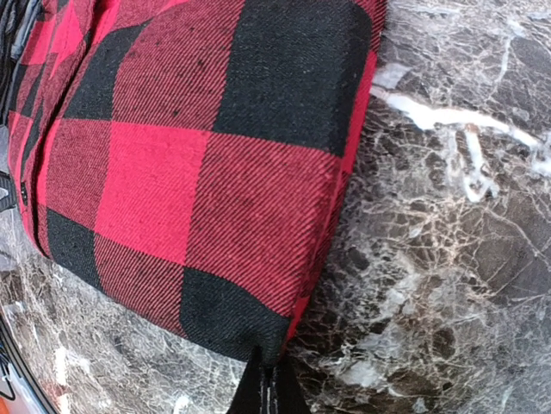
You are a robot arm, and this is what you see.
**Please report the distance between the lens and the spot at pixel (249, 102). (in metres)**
0.074 m

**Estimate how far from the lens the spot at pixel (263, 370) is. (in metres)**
0.079 m

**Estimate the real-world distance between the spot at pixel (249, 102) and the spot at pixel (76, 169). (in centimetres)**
7.4 cm

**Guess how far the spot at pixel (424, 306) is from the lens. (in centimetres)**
7.6 cm

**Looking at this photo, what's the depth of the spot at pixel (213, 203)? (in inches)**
3.1 in

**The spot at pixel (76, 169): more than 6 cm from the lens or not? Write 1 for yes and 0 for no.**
1

